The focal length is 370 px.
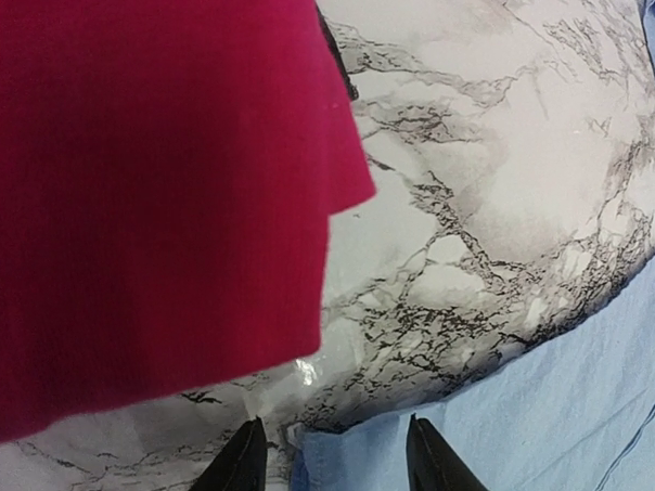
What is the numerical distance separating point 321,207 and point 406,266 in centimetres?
8.2

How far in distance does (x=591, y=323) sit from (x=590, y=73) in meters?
0.146

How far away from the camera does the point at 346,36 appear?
0.358 feet

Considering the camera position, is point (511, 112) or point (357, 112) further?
point (511, 112)

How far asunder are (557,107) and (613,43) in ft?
0.386

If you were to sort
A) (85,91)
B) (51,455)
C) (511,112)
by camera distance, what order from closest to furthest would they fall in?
(85,91) → (51,455) → (511,112)

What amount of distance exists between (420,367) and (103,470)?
116mm

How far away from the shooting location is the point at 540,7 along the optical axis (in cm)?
14.5

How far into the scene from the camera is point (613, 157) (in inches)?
6.67

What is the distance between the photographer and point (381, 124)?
4.51 inches

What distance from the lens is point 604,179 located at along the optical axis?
165mm

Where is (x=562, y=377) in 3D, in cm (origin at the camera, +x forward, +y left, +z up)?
(15.6, -12.3, -6.9)

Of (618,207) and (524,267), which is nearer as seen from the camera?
(524,267)

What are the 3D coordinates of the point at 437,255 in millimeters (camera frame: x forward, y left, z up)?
(124, -38, -3)

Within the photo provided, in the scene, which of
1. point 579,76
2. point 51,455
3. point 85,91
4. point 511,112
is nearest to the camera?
point 85,91

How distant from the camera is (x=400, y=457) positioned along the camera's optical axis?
0.404 ft

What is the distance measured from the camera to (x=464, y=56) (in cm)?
12.6

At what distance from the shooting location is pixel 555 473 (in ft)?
0.540

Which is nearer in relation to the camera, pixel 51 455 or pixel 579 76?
pixel 51 455

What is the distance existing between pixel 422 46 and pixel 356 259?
0.083 m

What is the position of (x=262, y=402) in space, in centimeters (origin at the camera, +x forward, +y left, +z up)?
(10.5, 2.0, -4.9)

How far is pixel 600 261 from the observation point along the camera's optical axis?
0.542ft

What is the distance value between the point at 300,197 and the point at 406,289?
3.40 inches
